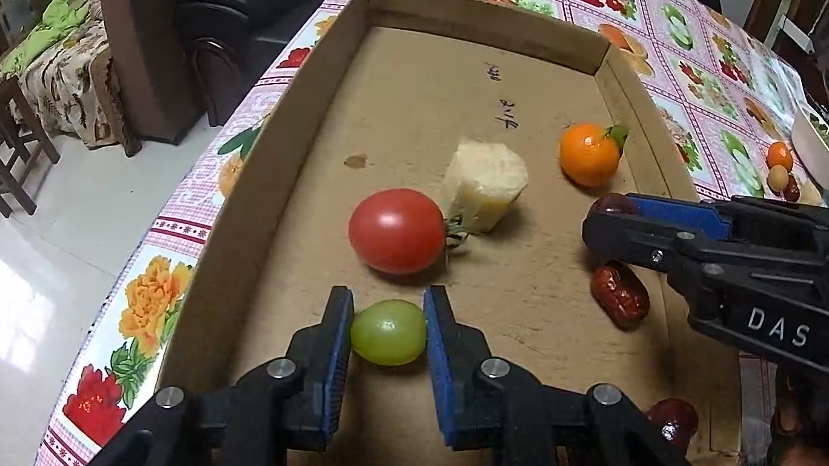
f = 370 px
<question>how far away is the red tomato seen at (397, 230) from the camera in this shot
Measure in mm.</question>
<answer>About 129 millimeters.</answer>
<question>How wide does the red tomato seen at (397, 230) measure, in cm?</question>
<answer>About 3.6 centimeters.</answer>
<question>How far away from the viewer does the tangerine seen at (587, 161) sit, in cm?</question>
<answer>About 16.9 centimeters.</answer>
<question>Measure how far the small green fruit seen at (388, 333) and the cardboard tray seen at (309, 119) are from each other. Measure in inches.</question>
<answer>About 4.7 inches.</answer>
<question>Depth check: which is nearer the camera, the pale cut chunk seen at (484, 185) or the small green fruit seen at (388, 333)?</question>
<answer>The small green fruit.</answer>
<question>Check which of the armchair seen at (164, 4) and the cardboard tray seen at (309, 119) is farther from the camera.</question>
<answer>The armchair.</answer>
